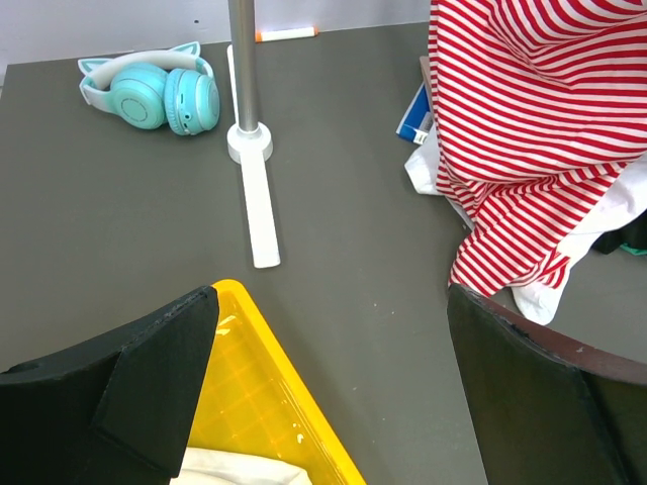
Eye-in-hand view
Input: Is the spot at pixel x=381, y=90 further back in the scene than the spot at pixel x=564, y=171?
1: Yes 2: No
Output: 1: Yes
Input: Need to know the nearer one: the spot at pixel x=624, y=315 or the spot at pixel x=539, y=195.
1: the spot at pixel x=539, y=195 2: the spot at pixel x=624, y=315
Output: 1: the spot at pixel x=539, y=195
Input: How far does the camera sit from the spot at pixel x=305, y=325?
1: 77.0 cm 2: 42.9 cm
Output: 2: 42.9 cm
Input: What distance separates the spot at pixel x=472, y=442 from the spot at pixel x=218, y=399?
1: 25.3 cm 2: 46.5 cm 3: 13.8 cm
Output: 1: 25.3 cm
